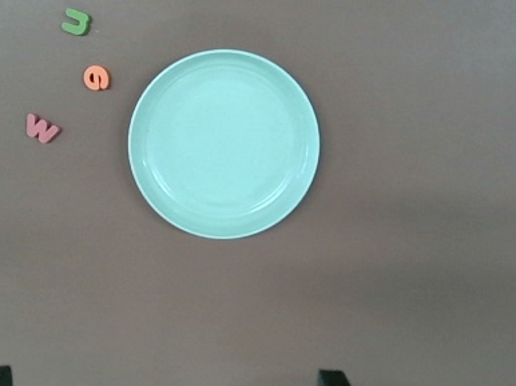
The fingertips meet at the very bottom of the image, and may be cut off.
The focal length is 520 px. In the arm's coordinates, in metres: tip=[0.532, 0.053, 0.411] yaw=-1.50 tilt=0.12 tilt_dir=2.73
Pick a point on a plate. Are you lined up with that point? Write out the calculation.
Plate: pixel (222, 127)
Spot straight below the gripper: (210, 165)
Offset right in the image ≈ 0.013 m
Offset up in the image ≈ 0.041 m
Image right, in the arm's axes = (cos(yaw), sin(yaw)) = (cos(-1.50), sin(-1.50)) = (0.071, -0.997)
Image up, in the arm's axes = (-sin(yaw), cos(yaw)) = (0.997, 0.071)
Move = offset right × image right + offset up × image up = 0.013 × (0.071, -0.997) + 0.041 × (0.997, 0.071) = (0.042, -0.010) m
Target = tip + move = (0.532, 0.053) + (0.042, -0.010) = (0.574, 0.043) m
Length of the move = √(0.042² + (-0.010)²) = 0.043 m
Lined up (within 0.02 m)? 0.043 ≥ 0.02, so no
